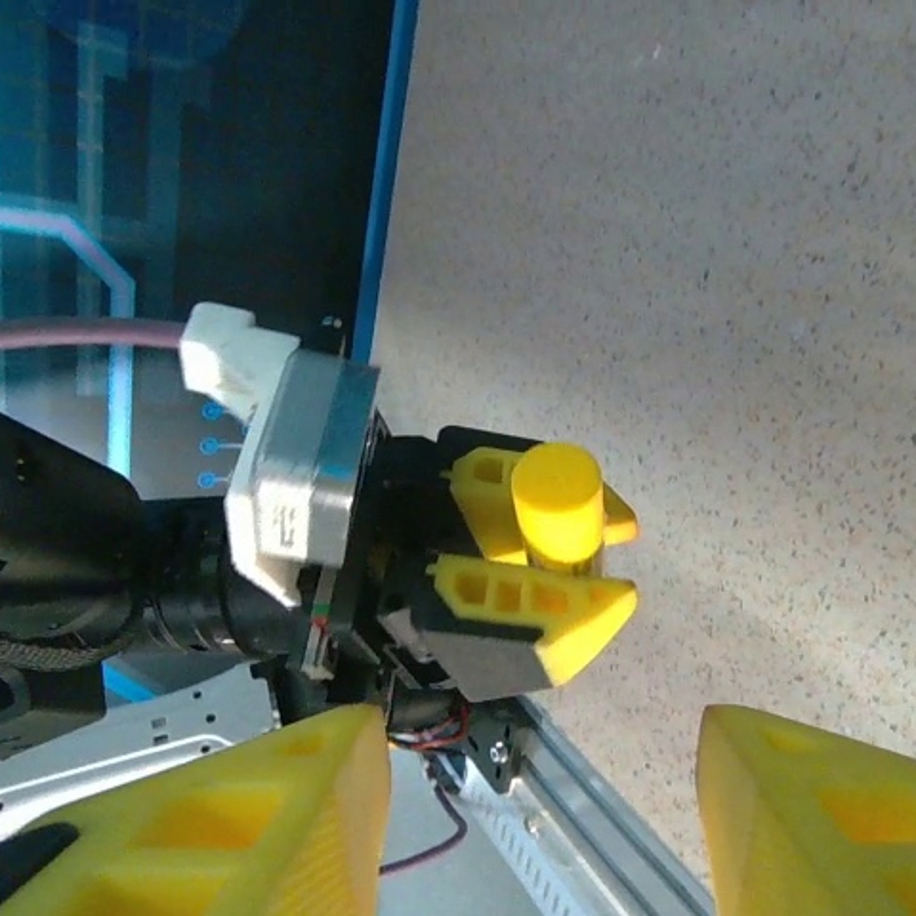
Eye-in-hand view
### What forward distance along the tool axis separates the fingertips from the single yellow glue stick (centimeters)? Roughly is fine. Answer in JSON.
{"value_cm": 11}

